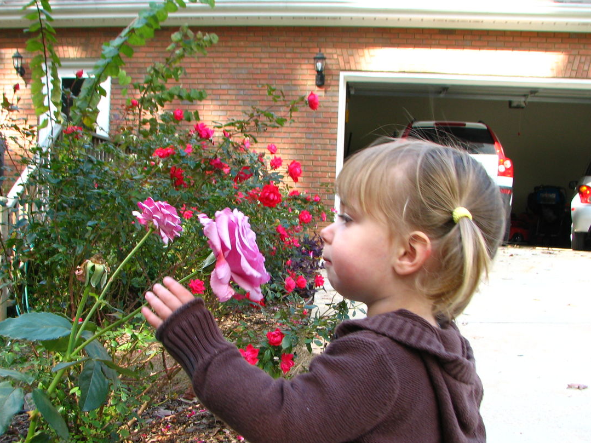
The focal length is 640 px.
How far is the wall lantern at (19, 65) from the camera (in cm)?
912.5
